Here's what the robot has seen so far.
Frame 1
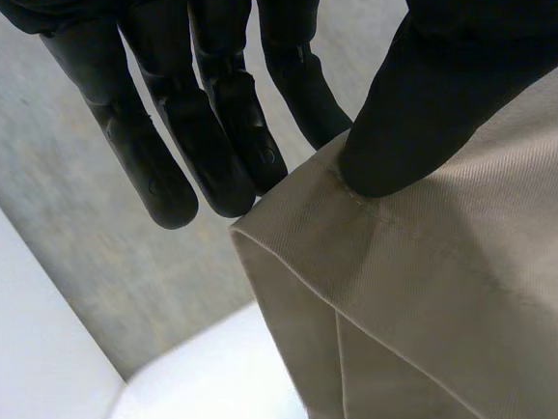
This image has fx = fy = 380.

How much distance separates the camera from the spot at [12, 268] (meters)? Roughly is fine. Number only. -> 0.55
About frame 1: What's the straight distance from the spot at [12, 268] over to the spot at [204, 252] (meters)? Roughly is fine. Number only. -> 0.28
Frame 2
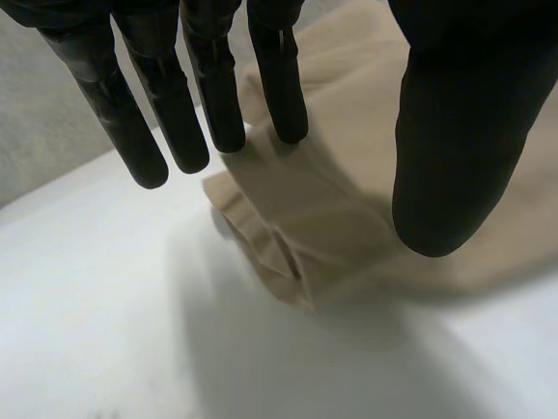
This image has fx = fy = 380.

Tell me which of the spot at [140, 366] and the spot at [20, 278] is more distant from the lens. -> spot at [20, 278]
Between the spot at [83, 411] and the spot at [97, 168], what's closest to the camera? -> spot at [83, 411]
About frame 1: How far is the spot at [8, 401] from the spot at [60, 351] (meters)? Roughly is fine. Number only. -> 0.12
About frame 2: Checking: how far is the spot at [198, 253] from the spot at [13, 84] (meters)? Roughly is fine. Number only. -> 0.54
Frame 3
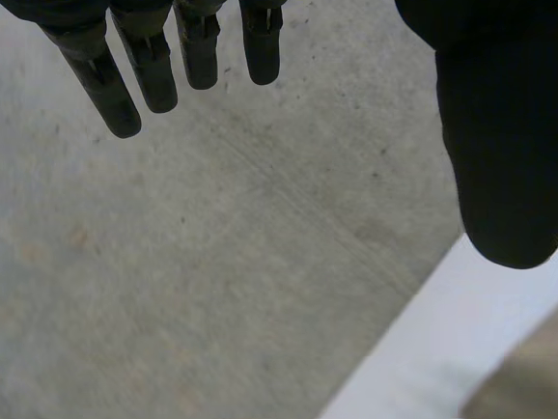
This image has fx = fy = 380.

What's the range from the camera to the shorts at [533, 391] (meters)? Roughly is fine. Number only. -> 0.28
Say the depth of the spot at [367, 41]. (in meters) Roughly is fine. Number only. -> 0.60
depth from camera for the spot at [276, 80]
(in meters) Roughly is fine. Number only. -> 0.58
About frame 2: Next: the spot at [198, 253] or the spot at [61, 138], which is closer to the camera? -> spot at [198, 253]
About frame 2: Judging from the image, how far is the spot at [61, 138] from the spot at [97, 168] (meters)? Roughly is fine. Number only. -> 0.12
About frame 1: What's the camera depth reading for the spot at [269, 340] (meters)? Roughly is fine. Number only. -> 0.48
